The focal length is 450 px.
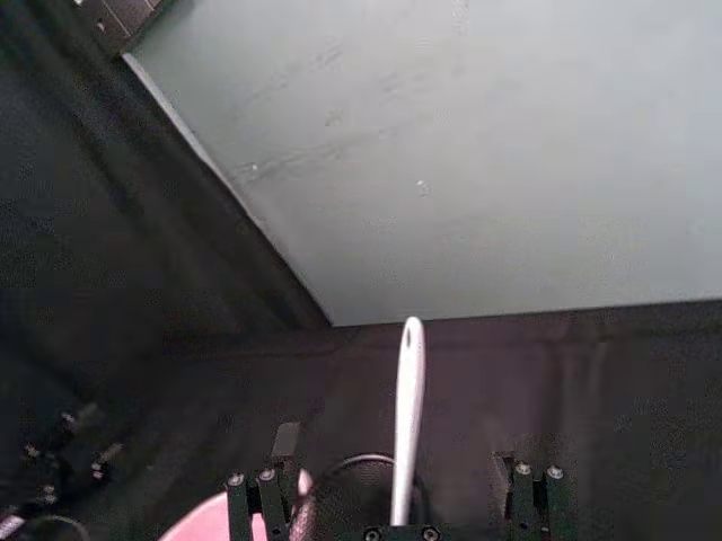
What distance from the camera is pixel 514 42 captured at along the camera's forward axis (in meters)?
0.555

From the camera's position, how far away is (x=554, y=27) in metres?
0.527

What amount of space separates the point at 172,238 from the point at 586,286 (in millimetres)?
804

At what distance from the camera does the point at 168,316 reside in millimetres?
951

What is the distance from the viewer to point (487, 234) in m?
0.768

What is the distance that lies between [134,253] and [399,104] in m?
0.602

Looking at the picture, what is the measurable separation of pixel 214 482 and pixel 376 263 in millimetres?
545

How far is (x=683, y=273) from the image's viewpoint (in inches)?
26.43

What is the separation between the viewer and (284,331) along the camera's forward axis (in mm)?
653

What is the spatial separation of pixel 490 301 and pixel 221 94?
638mm

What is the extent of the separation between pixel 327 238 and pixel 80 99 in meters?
0.521

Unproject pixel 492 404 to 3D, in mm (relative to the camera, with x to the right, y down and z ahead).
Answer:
(114, 115, 384)

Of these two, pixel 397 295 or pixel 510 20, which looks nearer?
pixel 510 20

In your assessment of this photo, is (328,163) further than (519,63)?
Yes

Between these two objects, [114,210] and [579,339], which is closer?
[579,339]

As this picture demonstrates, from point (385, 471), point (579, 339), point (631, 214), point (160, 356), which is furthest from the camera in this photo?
point (160, 356)

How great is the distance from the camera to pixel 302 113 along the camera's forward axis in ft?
2.486

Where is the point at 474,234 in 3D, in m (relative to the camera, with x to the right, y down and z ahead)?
(0.200, -0.064, 0.781)

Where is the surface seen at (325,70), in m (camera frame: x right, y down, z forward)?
(-0.054, -0.313, 0.687)

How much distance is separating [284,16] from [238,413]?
1.870 feet

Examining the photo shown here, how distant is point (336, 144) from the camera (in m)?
0.773

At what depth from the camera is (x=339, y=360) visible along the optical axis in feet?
1.744

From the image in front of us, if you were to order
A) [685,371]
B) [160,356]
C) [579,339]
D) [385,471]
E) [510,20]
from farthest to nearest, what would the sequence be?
[160,356] → [510,20] → [579,339] → [685,371] → [385,471]
